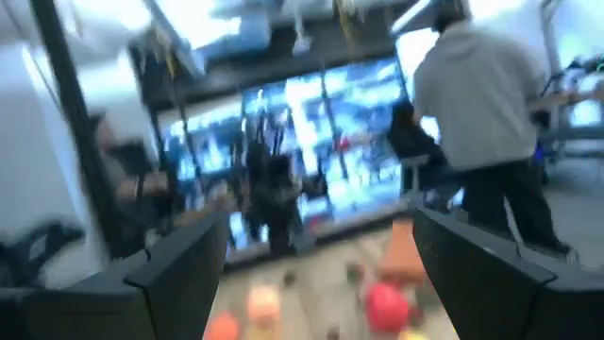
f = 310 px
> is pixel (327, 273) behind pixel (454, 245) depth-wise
Yes.
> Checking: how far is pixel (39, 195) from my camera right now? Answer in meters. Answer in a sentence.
That's 2.21 m.
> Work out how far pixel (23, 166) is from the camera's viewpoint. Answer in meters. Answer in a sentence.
The depth is 2.17 m.
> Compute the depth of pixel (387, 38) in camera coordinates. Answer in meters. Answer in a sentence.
It's roughly 2.98 m from the lens.
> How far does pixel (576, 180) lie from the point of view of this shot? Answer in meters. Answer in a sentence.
I'd say 3.09 m.
